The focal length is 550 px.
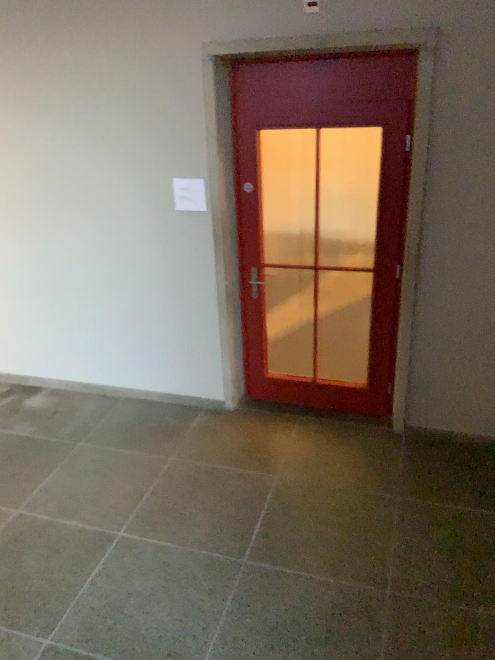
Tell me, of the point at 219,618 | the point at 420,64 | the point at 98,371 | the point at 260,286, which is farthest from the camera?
the point at 98,371

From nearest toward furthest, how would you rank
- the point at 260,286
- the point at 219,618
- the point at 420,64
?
the point at 219,618
the point at 420,64
the point at 260,286

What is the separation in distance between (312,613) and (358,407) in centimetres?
171

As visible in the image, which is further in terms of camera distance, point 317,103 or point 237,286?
point 237,286

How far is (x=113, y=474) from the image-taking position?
352 centimetres

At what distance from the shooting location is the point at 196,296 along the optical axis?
388 centimetres

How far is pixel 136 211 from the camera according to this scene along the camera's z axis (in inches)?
148

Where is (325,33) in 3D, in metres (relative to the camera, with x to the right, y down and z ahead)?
(0.43, -1.57, 3.00)

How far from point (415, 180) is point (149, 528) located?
2450 mm

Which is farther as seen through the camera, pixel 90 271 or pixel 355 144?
pixel 90 271

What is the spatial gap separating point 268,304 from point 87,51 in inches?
77.9

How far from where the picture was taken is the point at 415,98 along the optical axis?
9.65ft

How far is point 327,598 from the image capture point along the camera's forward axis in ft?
8.62

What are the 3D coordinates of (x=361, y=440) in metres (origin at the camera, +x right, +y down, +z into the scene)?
(0.78, 0.80, 3.75)

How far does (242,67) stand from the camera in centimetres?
333

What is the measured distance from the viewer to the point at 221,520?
311 cm

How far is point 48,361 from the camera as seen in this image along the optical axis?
4.56 m

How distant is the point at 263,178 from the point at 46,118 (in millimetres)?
1504

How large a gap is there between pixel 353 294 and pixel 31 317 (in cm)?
256

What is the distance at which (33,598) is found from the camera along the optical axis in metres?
2.69

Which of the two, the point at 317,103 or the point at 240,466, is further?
the point at 240,466

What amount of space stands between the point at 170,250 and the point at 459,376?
2075 mm

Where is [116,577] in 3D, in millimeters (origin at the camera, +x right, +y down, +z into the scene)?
(-656, 1282, 2781)
